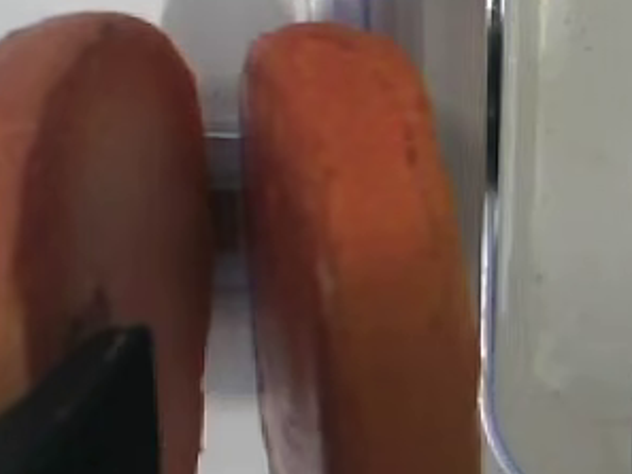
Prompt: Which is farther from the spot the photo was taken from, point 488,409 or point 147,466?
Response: point 488,409

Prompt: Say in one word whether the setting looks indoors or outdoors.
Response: Indoors

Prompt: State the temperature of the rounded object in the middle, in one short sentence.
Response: I can't tell its temperature from a photo.

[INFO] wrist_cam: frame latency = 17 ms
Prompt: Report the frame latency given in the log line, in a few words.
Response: 17 ms

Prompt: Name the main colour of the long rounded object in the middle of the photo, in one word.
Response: Orange

